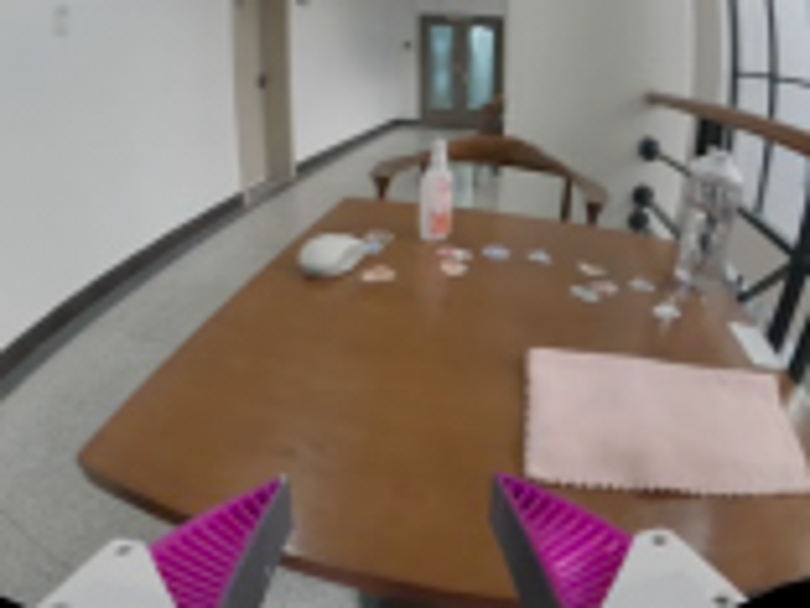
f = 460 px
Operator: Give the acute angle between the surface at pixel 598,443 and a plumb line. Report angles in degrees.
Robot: 89
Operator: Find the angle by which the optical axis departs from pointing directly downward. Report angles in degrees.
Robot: 61
